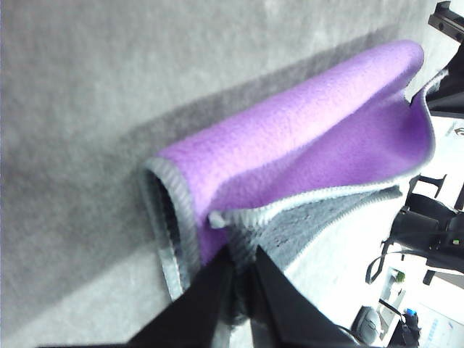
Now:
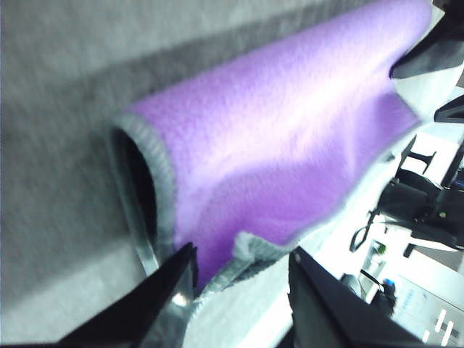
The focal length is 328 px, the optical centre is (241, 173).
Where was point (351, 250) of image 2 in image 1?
[367, 282]
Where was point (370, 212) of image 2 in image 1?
[383, 242]
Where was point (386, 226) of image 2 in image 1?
[402, 254]
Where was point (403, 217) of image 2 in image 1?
[417, 246]
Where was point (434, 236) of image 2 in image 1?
[449, 265]
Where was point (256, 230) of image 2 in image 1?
hidden
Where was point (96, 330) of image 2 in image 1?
on the gripper
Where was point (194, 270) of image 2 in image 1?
on the gripper
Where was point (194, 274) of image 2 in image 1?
on the gripper
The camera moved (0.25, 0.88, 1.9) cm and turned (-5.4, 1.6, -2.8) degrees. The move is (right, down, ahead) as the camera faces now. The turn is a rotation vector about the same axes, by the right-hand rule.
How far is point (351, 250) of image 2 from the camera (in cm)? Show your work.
Same point in image 1: (367, 282)
Lens distortion: small
Corrected for the turn = (367, 282) rotated by (5.4, -1.6, 2.8) degrees = (349, 253)
Shift in y = 253 - 250 = 3 px, too small to triangulate
Estimated depth ≈ 55.8 cm
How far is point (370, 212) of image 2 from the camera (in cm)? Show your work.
Same point in image 1: (383, 242)
Lens distortion: small
Corrected for the turn = (383, 242) rotated by (5.4, -1.6, 2.8) degrees = (367, 216)
Shift in y = 216 - 212 = 4 px, too small to triangulate
Estimated depth ≈ 56.2 cm
